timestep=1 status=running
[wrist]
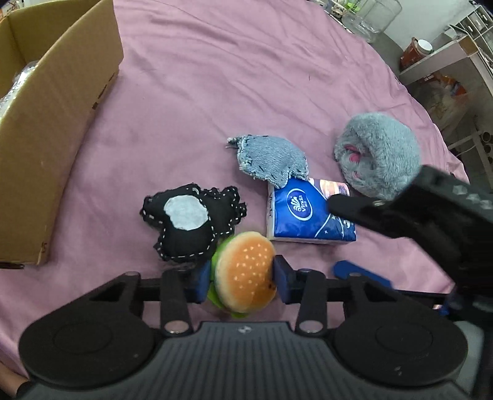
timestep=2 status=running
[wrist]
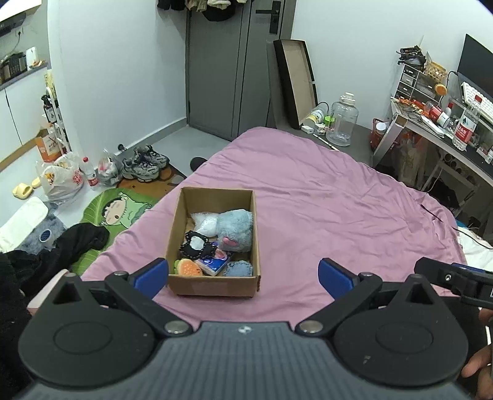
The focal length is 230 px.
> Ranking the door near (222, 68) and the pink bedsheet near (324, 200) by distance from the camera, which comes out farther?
the door
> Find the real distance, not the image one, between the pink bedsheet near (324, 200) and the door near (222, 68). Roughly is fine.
~1203 millimetres
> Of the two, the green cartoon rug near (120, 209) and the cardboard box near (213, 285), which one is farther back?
the green cartoon rug
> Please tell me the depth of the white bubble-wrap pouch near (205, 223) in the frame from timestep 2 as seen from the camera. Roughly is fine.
~454 millimetres
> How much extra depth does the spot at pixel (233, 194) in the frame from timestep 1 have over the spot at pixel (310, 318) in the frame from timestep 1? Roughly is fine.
~95 millimetres
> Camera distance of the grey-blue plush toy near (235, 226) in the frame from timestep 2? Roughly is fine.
~393 millimetres
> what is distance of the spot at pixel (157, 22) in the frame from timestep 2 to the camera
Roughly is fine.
~1005 millimetres
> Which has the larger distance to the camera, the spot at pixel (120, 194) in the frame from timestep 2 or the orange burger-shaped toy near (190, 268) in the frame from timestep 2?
the spot at pixel (120, 194) in the frame from timestep 2
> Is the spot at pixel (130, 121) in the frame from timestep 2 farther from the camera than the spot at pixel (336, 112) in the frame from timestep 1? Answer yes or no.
yes
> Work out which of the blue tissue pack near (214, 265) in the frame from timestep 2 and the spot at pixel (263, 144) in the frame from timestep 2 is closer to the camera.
the blue tissue pack near (214, 265) in the frame from timestep 2
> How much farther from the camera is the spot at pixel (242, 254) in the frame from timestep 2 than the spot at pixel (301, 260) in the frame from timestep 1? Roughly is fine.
270 millimetres
